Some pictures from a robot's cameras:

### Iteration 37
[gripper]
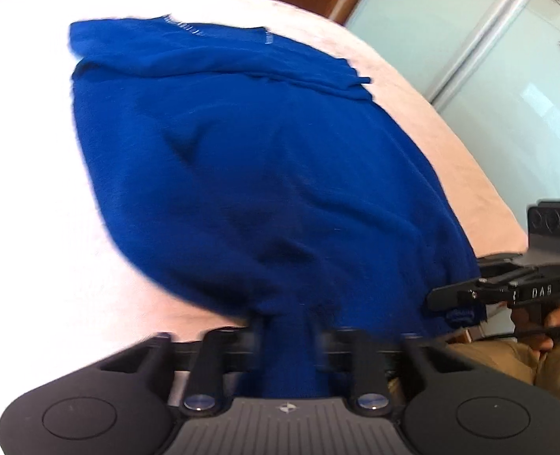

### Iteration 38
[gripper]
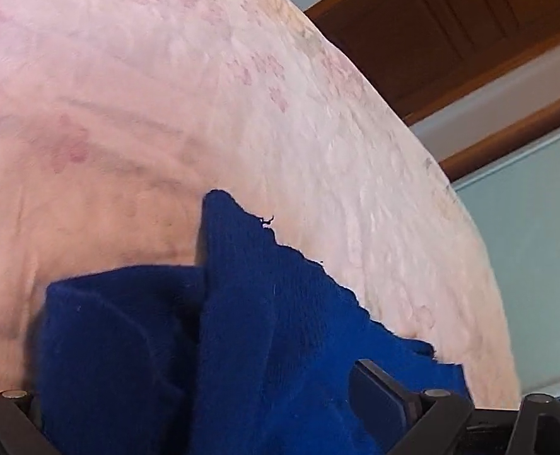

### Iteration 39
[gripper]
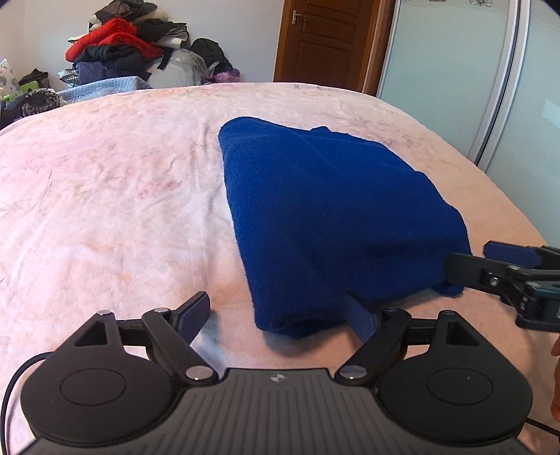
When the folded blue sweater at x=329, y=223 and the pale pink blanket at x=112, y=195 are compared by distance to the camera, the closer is the folded blue sweater.
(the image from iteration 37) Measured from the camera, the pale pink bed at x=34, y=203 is thirteen centimetres away.
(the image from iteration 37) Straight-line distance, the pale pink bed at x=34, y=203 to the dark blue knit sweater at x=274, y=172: seventeen centimetres.
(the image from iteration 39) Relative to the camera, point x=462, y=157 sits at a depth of forty-four centimetres.
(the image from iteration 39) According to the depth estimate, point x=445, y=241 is eighteen centimetres from the camera.
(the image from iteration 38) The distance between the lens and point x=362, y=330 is twenty-seven centimetres.
